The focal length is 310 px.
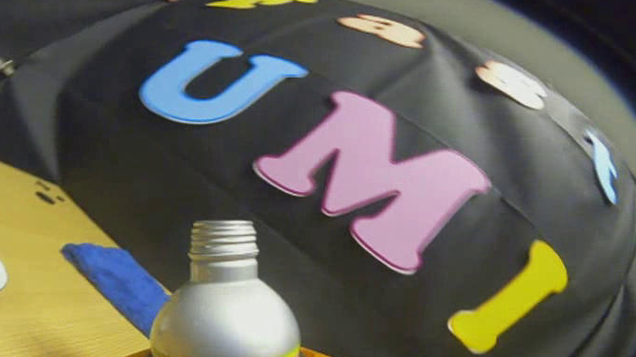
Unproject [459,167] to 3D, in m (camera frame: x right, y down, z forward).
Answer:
(0.284, -0.046, 0.577)

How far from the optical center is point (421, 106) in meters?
0.643

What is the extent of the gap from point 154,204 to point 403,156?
0.511 metres

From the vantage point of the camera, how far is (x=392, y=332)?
1.512 feet

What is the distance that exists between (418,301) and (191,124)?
599 mm

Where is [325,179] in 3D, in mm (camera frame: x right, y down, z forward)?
(13, 1, 573)

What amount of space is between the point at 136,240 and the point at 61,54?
24.12 inches

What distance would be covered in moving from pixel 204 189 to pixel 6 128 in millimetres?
611

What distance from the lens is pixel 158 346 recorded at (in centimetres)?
8.8

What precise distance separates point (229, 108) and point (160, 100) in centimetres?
16.9

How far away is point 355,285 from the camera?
49.6 cm

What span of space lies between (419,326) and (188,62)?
0.809m

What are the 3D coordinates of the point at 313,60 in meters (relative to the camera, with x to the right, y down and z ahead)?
(0.014, -0.324, 0.702)

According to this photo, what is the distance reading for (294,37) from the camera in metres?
0.736

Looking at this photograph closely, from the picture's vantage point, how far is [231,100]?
0.657 meters

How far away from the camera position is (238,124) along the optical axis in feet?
2.078

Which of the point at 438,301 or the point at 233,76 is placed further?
the point at 233,76

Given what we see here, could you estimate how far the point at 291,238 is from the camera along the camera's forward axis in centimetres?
53.2

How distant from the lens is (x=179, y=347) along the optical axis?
8.4 centimetres

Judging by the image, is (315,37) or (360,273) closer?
(360,273)
